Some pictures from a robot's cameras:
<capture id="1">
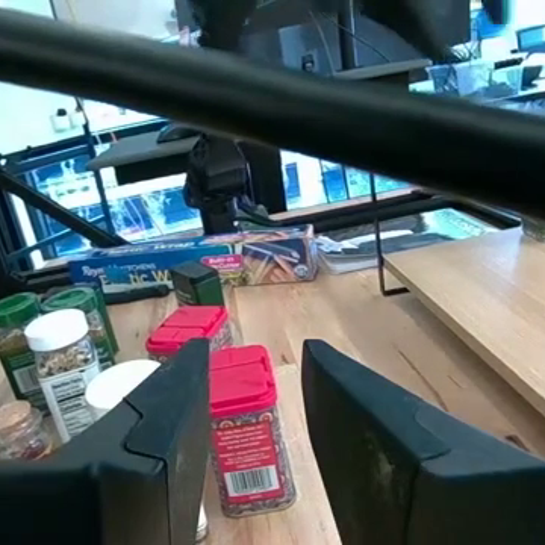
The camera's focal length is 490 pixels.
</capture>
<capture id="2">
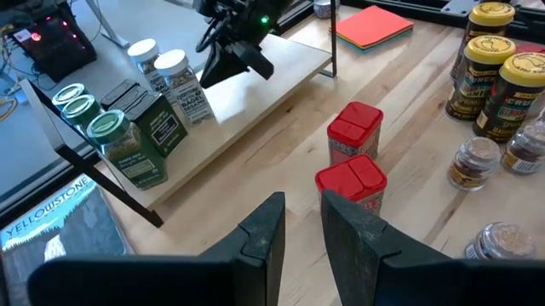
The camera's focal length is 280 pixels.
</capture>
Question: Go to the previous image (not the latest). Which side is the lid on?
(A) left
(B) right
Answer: A

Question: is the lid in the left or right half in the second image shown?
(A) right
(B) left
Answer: A

